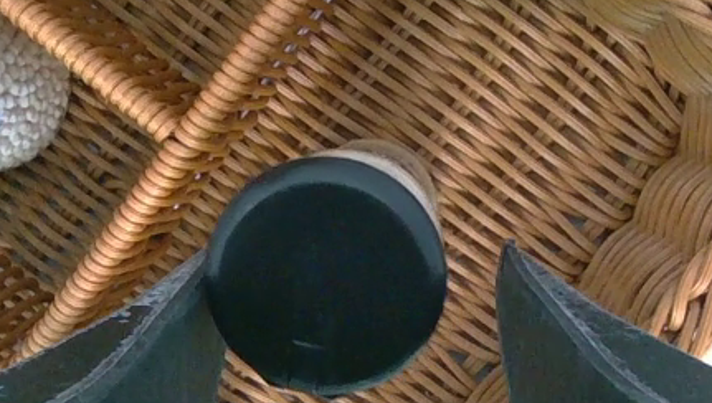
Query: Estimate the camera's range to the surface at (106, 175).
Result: Approximately 23.6 cm.
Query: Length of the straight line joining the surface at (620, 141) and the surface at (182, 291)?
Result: Approximately 14.7 cm.
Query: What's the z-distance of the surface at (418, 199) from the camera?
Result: Approximately 12.1 cm.
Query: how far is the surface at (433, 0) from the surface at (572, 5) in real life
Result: Approximately 4.0 cm.
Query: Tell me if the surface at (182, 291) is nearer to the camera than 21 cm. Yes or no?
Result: Yes.
